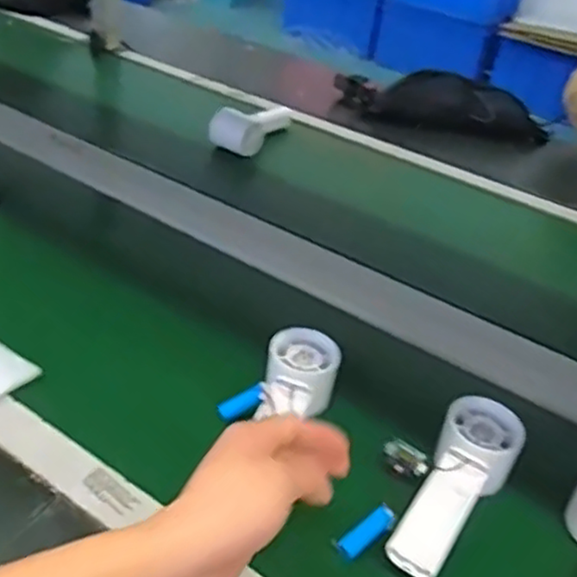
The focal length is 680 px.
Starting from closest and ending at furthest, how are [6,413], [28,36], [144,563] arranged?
[144,563] → [6,413] → [28,36]

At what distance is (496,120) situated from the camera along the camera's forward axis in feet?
4.02

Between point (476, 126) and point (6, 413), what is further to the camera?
point (476, 126)

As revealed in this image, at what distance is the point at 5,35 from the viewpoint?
1625 millimetres

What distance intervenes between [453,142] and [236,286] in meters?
0.53

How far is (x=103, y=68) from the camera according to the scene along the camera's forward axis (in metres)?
1.36

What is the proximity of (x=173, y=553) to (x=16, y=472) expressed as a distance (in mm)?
213

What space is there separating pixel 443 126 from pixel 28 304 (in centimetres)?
79.2

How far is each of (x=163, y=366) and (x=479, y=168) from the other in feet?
2.25

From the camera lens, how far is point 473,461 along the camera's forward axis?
0.54 m

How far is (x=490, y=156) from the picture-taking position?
124.8cm

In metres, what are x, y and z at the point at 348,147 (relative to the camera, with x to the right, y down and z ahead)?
(0.098, -0.232, 1.119)

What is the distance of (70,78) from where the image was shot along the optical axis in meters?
1.83

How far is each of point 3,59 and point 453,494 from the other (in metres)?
1.62

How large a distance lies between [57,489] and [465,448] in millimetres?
311

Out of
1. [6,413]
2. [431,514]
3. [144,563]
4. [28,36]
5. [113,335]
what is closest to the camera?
[144,563]

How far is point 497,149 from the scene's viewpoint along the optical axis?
1.24 m

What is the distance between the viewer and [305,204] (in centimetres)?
115.2

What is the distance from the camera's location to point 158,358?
97.7cm

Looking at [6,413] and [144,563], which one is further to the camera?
[6,413]

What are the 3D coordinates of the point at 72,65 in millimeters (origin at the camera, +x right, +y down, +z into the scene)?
(-576, -594, 1784)

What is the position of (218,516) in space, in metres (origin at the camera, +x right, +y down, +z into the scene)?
(-0.036, 0.118, 0.358)
